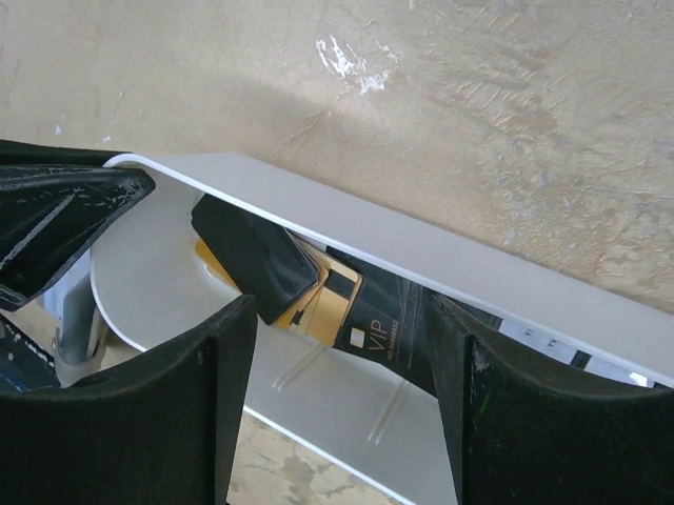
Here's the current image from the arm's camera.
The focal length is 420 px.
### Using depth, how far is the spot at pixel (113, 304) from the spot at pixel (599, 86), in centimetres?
~25.6 centimetres.

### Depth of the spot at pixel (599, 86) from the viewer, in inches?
~7.0 inches.

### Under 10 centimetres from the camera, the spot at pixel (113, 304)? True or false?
False.

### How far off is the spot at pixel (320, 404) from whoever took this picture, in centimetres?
~21.5 centimetres.

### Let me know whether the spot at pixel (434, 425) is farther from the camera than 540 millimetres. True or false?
False.

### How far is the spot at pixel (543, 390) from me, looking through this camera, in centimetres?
~6.3 centimetres.

